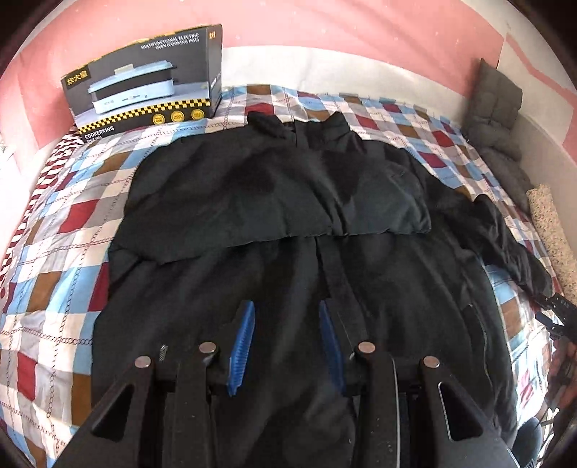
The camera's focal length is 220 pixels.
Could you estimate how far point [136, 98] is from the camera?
352 mm

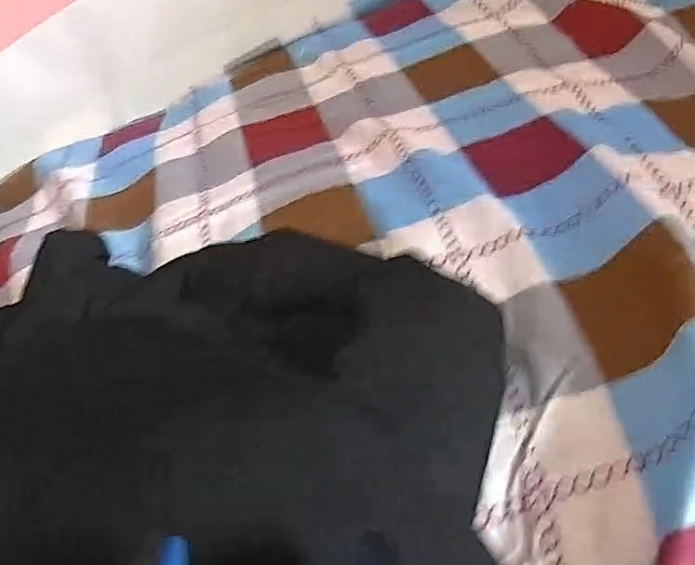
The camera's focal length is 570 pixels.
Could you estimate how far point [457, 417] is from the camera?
196 mm

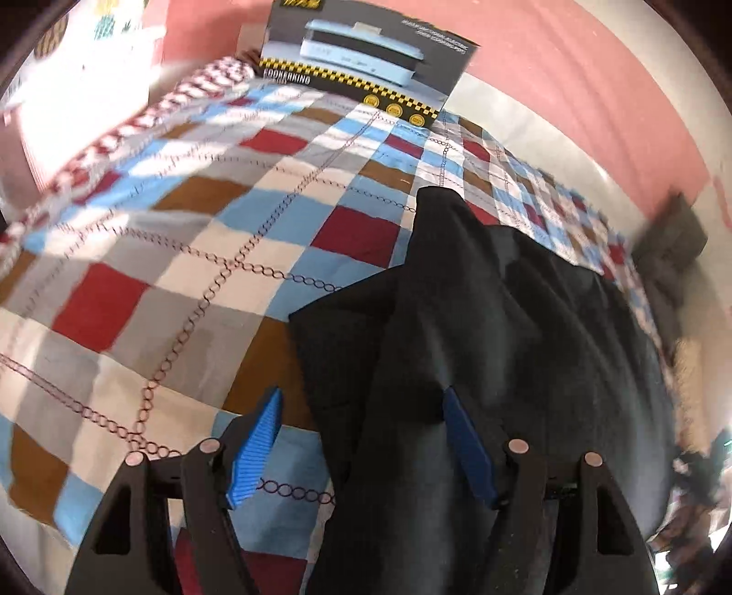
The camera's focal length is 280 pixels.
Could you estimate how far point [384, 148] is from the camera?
402 mm

